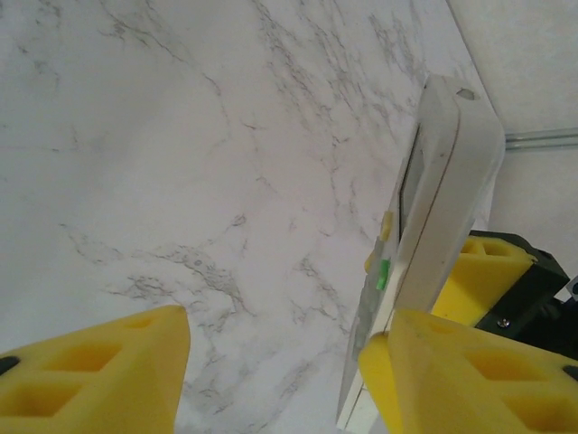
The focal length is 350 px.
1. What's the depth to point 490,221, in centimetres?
About 81 centimetres from the camera.
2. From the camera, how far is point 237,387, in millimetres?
271 millimetres.
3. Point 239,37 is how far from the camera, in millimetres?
Looks like 254 millimetres.
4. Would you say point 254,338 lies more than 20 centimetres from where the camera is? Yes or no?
yes
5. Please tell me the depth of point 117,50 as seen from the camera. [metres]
That's 0.20 metres.
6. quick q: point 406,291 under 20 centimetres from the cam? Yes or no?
yes
